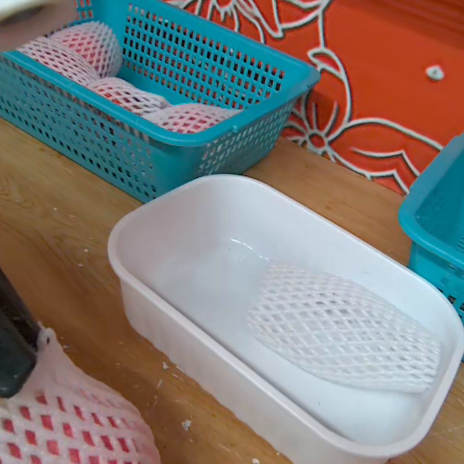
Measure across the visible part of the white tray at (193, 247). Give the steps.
Real size: about 16.7 cm
Opposite edges: (214, 397), (351, 234)
Size in the image = sqrt((351 - 214)^2 + (397 - 234)^2) = 213 px
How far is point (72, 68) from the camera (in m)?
0.474
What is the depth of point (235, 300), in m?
0.395
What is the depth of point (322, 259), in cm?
39.7
